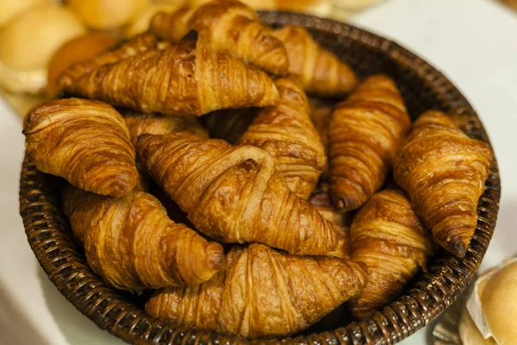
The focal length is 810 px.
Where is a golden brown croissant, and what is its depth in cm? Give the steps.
Pixel: (261, 293)
Edge pixels: (147, 310), (364, 278)
Span in pixels = sqrt((364 - 147)^2 + (310 - 278)^2) = 219 px
Physical span ≈ 11.1 cm
Depth = focal length * physical span / span in pixels = 810 * 11.1 / 219 = 41.1 cm
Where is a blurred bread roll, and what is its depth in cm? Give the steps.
Pixel: (76, 55)
Edge pixels: (46, 84), (105, 34)
Span in pixels = sqrt((105 - 46)^2 + (84 - 34)^2) = 77 px
Physical span ≈ 5.9 cm
Depth = focal length * physical span / span in pixels = 810 * 5.9 / 77 = 62.1 cm
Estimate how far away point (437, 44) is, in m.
0.670
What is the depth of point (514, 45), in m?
0.660
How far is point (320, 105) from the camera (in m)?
0.535
